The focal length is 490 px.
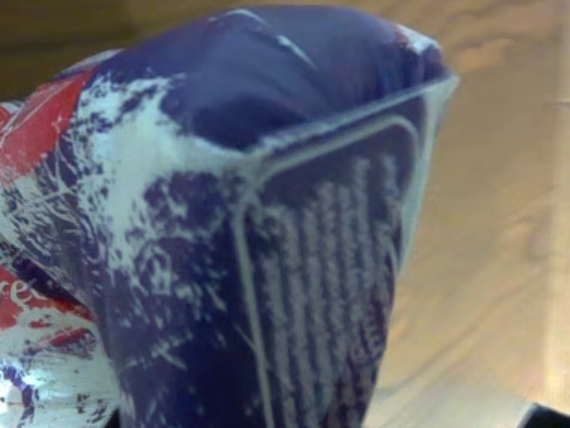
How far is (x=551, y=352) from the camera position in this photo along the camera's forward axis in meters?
0.676

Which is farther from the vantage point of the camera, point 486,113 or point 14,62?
point 486,113

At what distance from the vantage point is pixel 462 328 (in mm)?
445

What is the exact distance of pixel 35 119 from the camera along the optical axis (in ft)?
0.257

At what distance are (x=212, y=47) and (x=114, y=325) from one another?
38 millimetres

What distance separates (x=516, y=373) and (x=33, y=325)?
0.582 metres

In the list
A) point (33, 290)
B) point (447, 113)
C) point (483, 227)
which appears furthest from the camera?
point (483, 227)

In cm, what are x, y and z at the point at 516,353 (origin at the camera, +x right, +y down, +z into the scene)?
(25.1, 15.3, 56.9)

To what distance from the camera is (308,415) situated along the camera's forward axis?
0.063 metres

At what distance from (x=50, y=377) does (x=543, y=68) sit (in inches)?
21.77

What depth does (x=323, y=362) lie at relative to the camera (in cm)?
6.4

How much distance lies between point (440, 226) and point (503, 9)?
0.197 metres

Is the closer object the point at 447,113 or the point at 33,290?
the point at 33,290

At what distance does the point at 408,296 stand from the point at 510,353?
261 millimetres

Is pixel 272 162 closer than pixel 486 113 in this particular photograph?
Yes

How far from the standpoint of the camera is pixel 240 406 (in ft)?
0.192

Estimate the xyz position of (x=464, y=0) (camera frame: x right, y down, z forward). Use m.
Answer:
(0.131, -0.158, 0.378)

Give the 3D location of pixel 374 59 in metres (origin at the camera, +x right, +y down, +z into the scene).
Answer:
(0.012, -0.021, 0.069)

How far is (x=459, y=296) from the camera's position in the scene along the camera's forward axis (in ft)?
1.424

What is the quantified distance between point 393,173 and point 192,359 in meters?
0.036

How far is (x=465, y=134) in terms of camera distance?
0.404 m

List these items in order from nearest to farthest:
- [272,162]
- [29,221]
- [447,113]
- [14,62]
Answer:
[272,162] → [29,221] → [14,62] → [447,113]

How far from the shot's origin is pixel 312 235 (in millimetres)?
61
